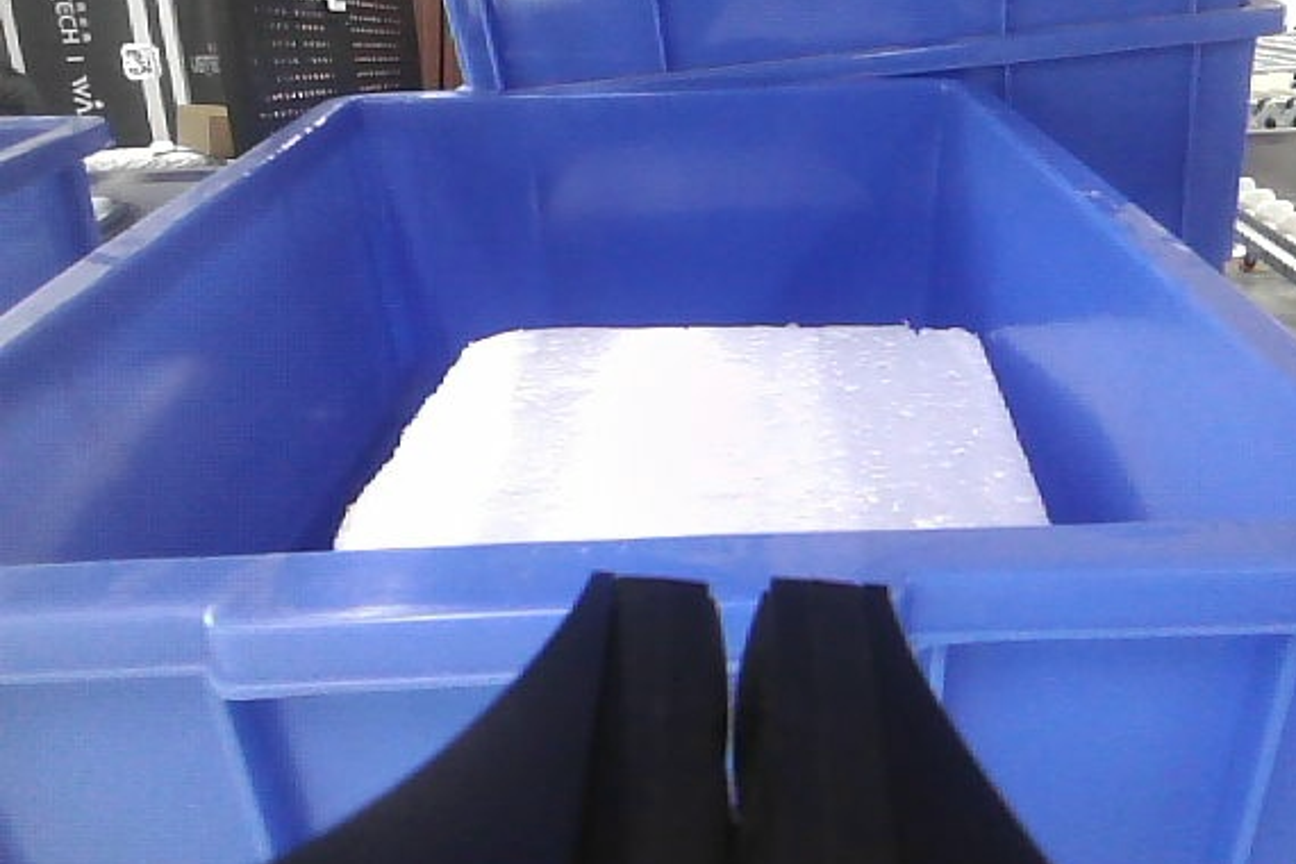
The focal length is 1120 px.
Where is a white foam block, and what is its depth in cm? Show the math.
Pixel: (705, 435)
Edge pixels: (399, 441), (1011, 419)
Span in pixels = sqrt((1011 - 399)**2 + (441 - 419)**2) = 612 px
Real span ~ 25.0 cm
Depth = focal length * real span / span in pixels = 1120 * 25.0 / 612 = 45.8 cm
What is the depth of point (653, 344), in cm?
56.2
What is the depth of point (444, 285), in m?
0.646
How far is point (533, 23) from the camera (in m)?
0.635
